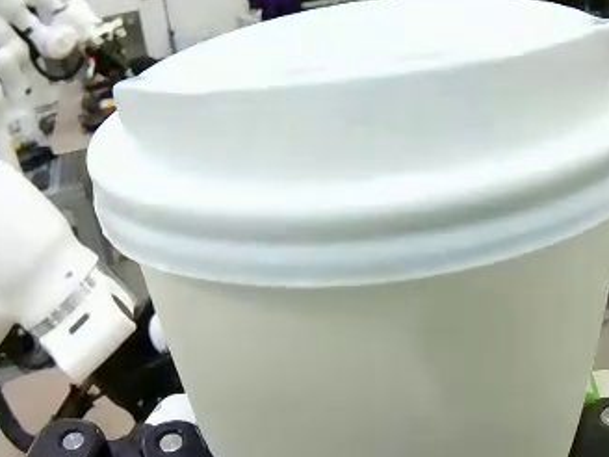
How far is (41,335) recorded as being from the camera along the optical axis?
505 millimetres

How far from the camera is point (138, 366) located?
525 mm

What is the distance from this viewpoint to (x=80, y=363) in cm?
48.5

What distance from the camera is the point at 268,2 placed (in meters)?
4.066

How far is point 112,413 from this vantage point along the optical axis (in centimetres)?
83.0

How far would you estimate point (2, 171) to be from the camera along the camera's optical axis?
1.670 feet

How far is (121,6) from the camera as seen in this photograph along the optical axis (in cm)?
592.9

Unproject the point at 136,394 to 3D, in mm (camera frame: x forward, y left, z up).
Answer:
(540, 140, -138)

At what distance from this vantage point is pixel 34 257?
498mm

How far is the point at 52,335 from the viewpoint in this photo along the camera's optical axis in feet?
1.636
